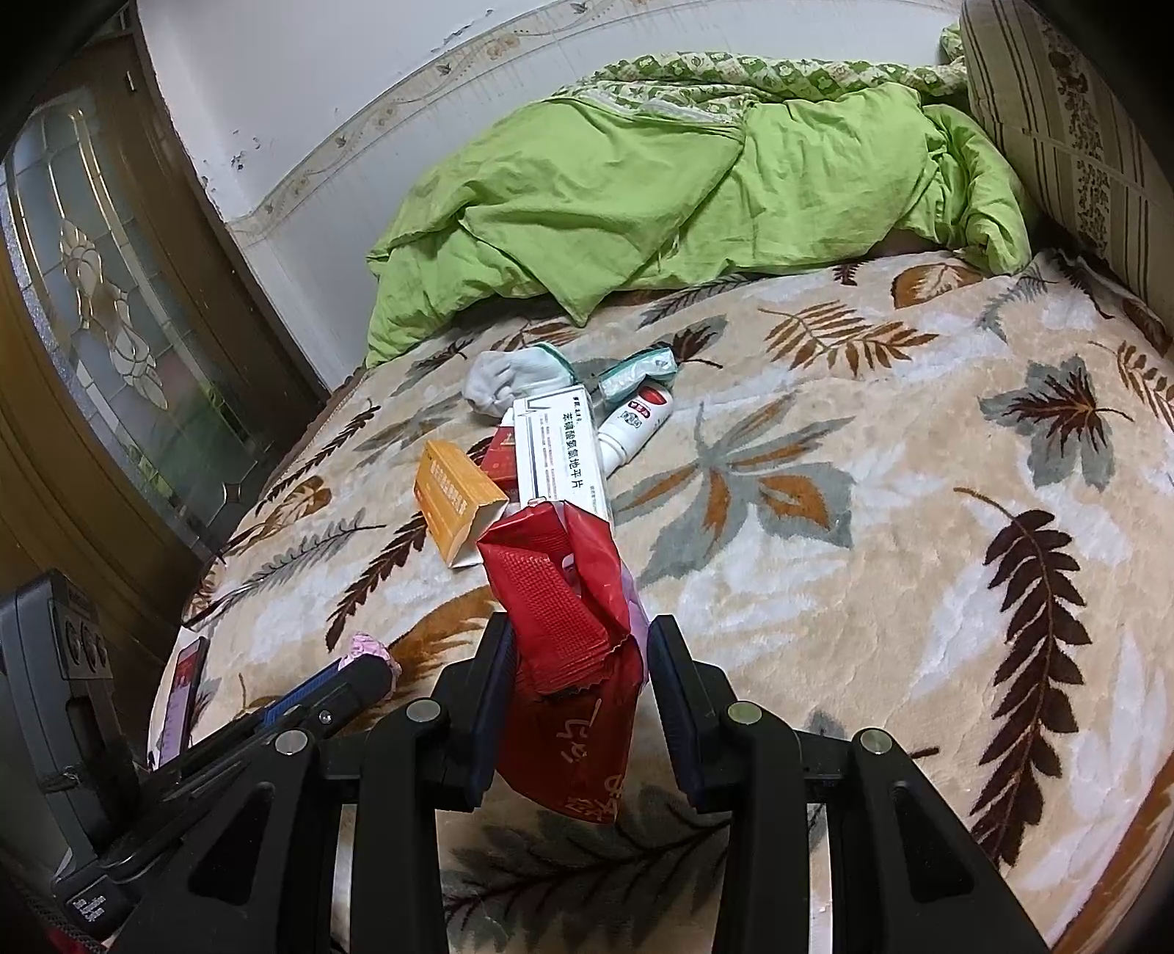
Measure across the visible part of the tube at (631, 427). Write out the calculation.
Physical span ≈ 3.0 cm
Opposite edges: (614, 410), (646, 442)
Span in pixels = √((646 − 614)² + (442 − 410)²) = 45 px
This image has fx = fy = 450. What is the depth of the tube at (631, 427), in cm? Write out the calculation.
Distance = focal length × physical span ÷ span in pixels = 450 × 3.0 ÷ 45 = 30.0 cm
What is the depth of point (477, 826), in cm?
14.9
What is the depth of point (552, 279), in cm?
48.9
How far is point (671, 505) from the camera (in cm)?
25.5
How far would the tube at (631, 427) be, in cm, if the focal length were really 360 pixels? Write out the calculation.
Distance = focal length × physical span ÷ span in pixels = 360 × 3.0 ÷ 45 = 24.0 cm
